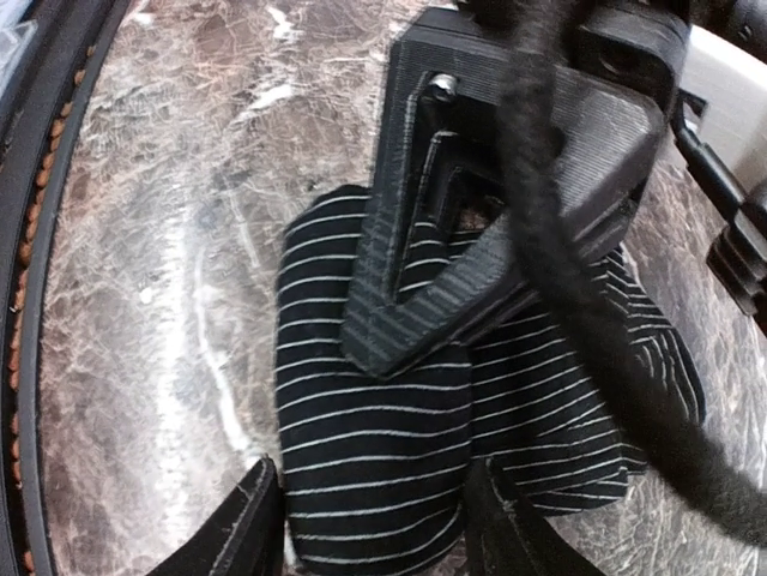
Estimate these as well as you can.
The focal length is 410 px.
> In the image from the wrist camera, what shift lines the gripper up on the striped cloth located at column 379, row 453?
0.0in right and 0.9in up in the tool frame.
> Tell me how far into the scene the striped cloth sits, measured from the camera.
About 3.2in from the camera.
